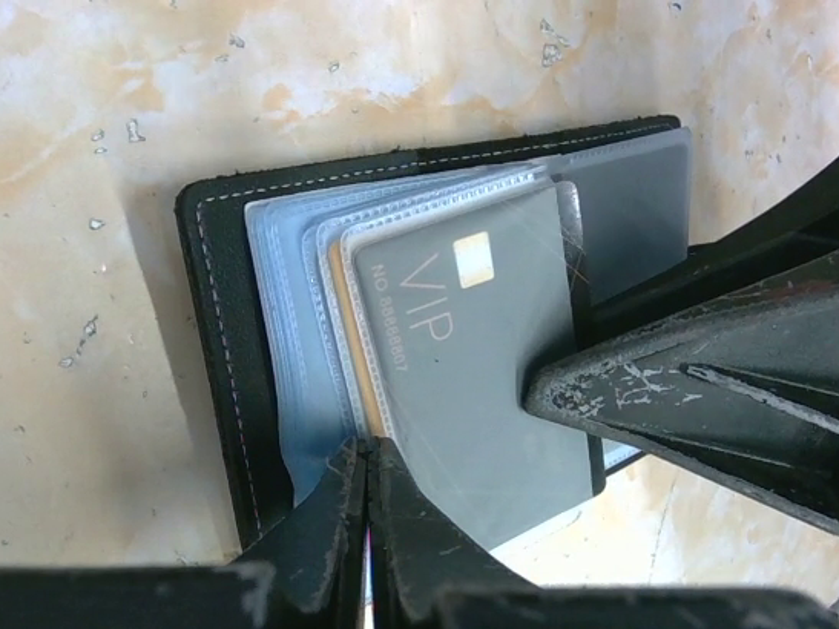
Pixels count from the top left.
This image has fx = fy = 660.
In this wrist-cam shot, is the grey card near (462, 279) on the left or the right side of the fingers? right
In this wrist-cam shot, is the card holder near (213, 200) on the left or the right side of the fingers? left
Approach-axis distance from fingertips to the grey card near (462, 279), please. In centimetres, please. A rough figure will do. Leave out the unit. 3
